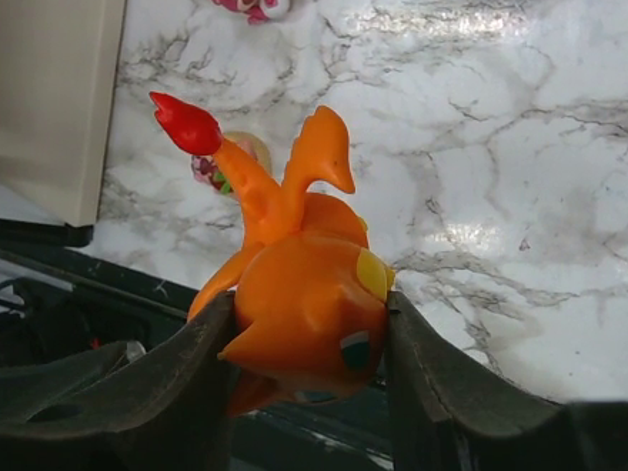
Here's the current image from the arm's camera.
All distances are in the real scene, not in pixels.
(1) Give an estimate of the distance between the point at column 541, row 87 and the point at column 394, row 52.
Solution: about 10.3 cm
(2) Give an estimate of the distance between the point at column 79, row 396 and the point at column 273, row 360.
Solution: about 4.4 cm
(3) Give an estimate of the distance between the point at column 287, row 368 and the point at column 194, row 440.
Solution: about 3.4 cm
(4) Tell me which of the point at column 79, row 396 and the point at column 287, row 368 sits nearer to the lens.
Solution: the point at column 79, row 396
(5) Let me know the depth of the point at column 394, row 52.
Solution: about 39.1 cm
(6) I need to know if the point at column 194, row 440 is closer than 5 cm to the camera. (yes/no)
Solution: no
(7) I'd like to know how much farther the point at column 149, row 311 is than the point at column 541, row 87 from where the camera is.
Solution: about 22.0 cm
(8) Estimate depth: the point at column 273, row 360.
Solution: about 11.8 cm
